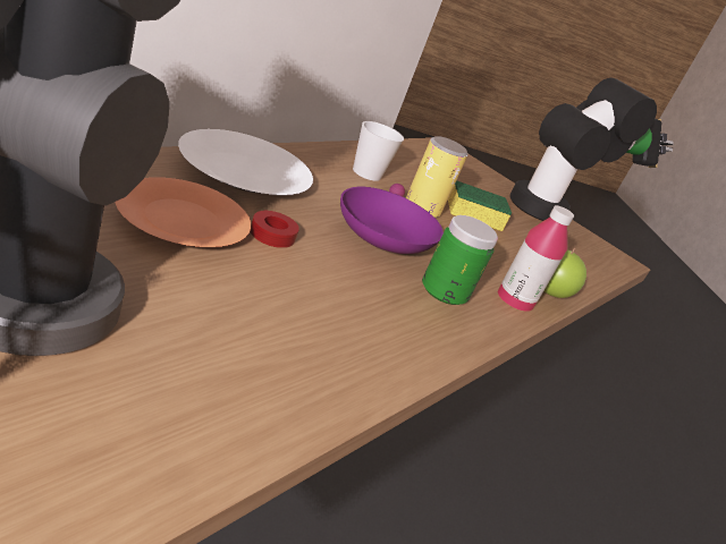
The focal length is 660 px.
In terms of distance to the camera, which is greater: the cup seen at 376,150 or the bottle seen at 537,261?
cup
What's the depth of the plate seen at 245,162 in this frame? Use millimetres.
1028
What's the front-to-back distance from the spot at 297,320 to the spot at 564,222, relative to the camera? Use millimetres.
147
